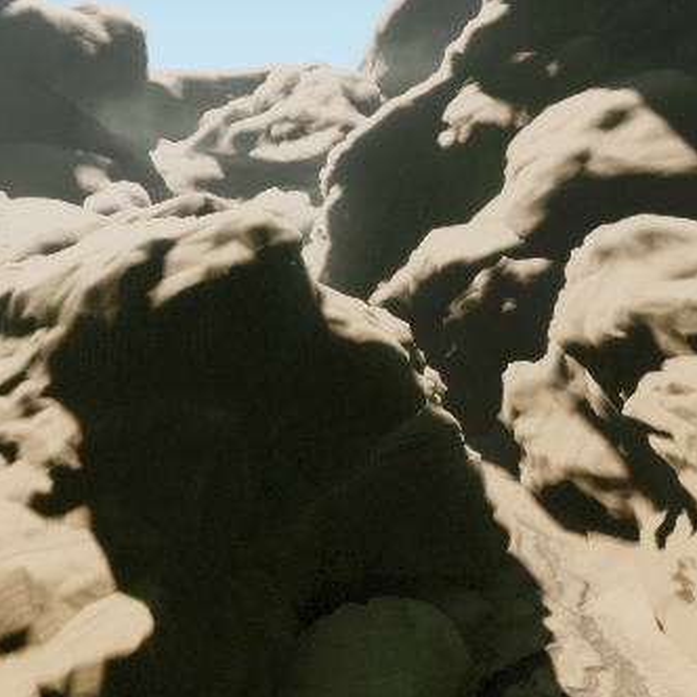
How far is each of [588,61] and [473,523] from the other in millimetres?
29750

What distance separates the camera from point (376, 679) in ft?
44.8

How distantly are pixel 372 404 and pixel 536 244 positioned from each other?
78.4 ft

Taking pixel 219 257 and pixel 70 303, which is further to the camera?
pixel 70 303

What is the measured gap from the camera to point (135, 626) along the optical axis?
356 inches

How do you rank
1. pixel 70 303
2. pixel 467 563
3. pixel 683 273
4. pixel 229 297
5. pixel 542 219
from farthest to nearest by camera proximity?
pixel 542 219
pixel 683 273
pixel 467 563
pixel 70 303
pixel 229 297

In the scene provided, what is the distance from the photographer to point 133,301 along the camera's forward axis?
12068mm

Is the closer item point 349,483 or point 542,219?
point 349,483

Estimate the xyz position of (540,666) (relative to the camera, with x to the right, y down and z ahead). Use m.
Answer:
(4.67, 8.10, 17.98)

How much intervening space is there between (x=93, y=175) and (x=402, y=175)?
44.9m

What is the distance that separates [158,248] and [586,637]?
15.8 metres

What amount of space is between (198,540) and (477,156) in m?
34.9

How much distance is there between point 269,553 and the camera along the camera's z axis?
15436mm

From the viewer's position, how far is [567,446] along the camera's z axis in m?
27.5

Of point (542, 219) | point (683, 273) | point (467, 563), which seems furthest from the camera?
point (542, 219)

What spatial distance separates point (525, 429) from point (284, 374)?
19538 mm

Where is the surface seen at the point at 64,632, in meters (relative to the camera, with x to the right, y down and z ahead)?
(-4.12, 4.11, 9.01)

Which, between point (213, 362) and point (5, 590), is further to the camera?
point (213, 362)

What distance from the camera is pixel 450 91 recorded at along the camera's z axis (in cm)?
4530

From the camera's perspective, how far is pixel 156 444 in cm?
1147

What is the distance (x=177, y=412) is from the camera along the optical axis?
11612mm

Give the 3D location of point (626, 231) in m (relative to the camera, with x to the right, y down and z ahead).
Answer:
(9.16, -3.94, 25.18)

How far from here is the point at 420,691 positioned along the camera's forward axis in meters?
13.8
